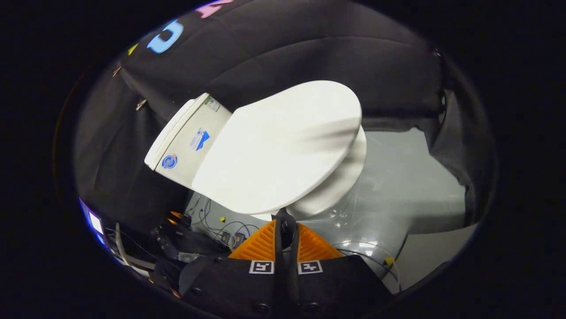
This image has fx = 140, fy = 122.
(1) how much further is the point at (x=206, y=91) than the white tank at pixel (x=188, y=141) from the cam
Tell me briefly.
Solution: Around 9.8 inches deeper.
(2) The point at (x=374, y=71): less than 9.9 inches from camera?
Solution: no
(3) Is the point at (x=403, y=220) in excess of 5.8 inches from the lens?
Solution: yes
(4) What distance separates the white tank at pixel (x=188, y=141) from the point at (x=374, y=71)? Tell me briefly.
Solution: Best guess: 30.0 inches.
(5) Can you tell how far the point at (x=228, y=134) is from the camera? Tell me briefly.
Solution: The camera is 15.9 inches from the point at (x=228, y=134).
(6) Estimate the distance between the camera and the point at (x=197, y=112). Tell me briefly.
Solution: The point at (x=197, y=112) sits about 16.3 inches away.
